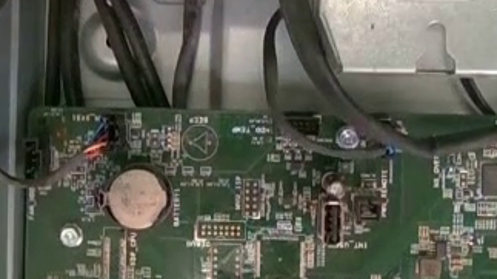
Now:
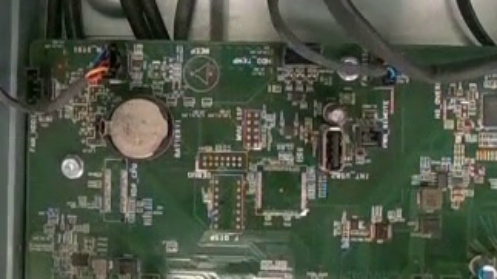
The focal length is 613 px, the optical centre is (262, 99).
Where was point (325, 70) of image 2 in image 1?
[324, 139]
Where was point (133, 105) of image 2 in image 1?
[131, 176]
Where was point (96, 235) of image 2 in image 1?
out of view
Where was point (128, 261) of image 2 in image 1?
out of view
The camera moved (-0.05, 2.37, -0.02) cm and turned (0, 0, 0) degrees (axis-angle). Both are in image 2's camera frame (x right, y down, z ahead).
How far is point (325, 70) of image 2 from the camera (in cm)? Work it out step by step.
Match in image 1: (324, 139)
Lens distortion: small
Corrected for the turn = (324, 139) rotated by (0, 0, 0) degrees = (324, 139)
Disparity in y = 139 - 70 = 69 px
Pixels from centre = 139 - 99 = 40 px
Depth = (focal length * move down - pixels from centre * move ahead) / disparity = (613 * 2.37 - 40 * (-0.02)) / 69 = (1452.81 - (-0.8)) / 69 = 1453.61 / 69 = 21.1 cm
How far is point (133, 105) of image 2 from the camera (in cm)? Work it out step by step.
Match in image 1: (131, 176)
Lens distortion: small
Corrected for the turn = (131, 176) rotated by (0, 0, 0) degrees = (131, 176)
Disparity in y = 176 - 105 = 71 px
Pixels from centre = 176 - 99 = 77 px
Depth = (focal length * move down - pixels from centre * move ahead) / disparity = (613 * 2.37 - 77 * (-0.02)) / 71 = (1452.81 - (-1.54)) / 71 = 1454.35 / 71 = 20.5 cm
